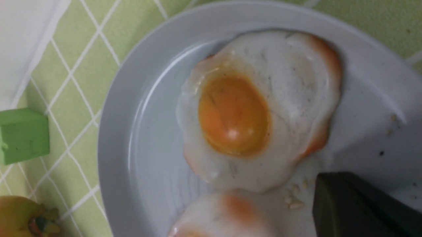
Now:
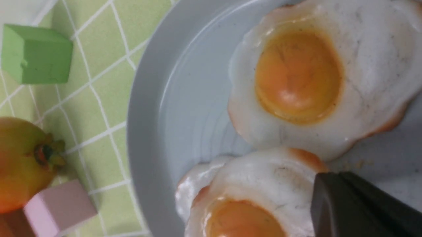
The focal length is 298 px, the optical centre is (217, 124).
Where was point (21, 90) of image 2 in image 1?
[12, 168]
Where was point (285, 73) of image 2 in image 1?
[219, 115]
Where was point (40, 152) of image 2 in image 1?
[34, 224]
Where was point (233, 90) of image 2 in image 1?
[184, 135]
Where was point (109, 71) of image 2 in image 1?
[82, 137]
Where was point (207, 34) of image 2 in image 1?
[153, 90]
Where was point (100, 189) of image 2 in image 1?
out of view
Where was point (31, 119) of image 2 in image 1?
[25, 193]
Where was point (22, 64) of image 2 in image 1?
[2, 147]
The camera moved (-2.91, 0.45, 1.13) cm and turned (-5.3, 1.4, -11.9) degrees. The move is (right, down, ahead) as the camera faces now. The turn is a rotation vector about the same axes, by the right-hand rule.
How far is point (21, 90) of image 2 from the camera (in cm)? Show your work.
Same point in image 1: (12, 168)
Lens distortion: small
With the camera's turn undone = (12, 168) rotated by (5.3, -1.4, 11.9) degrees = (0, 96)
Parallax in x = 0 - 21 = -21 px
Pixels from centre = 0 - 217 = -217 px
Depth = (focal length * move right - pixels from centre * move ahead) / parallax = (298 * (-2.91) - (-217) * 1.13) / (-21) = (-867.18 - (-245.21)) / (-21) = -621.97 / (-21) = 29.6 cm
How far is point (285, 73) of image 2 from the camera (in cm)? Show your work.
Same point in image 1: (219, 115)
Lens distortion: small
With the camera's turn undone = (219, 115) rotated by (5.3, -1.4, 11.9) degrees = (216, 87)
Parallax in x = 216 - 285 = -69 px
Pixels from centre = 216 - 217 = -1 px
Depth = (focal length * move right - pixels from centre * move ahead) / parallax = (298 * (-2.91) - (-1) * 1.13) / (-69) = (-867.18 - (-1.13)) / (-69) = -866.05 / (-69) = 12.6 cm
